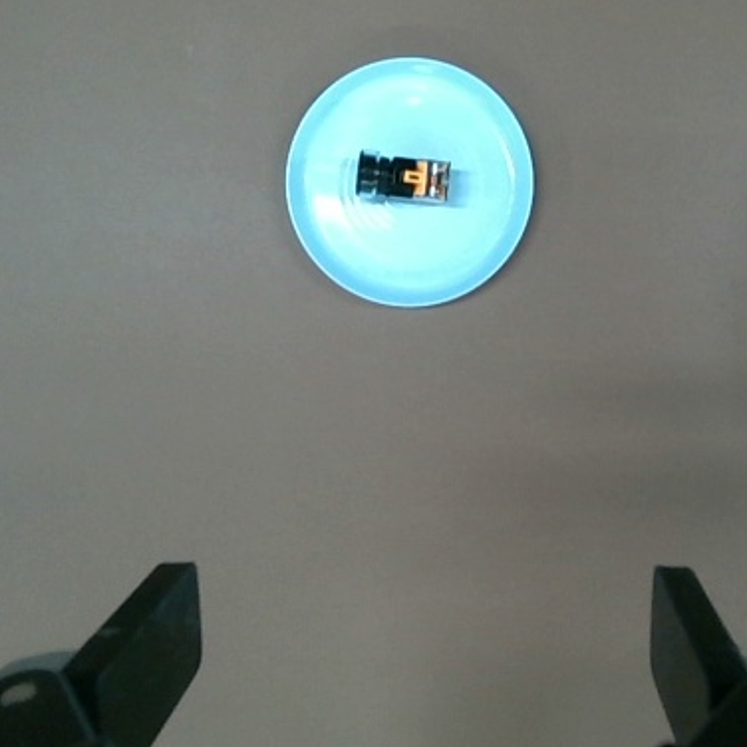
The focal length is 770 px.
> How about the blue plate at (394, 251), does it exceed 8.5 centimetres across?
yes
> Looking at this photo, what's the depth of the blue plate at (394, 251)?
about 23.4 inches
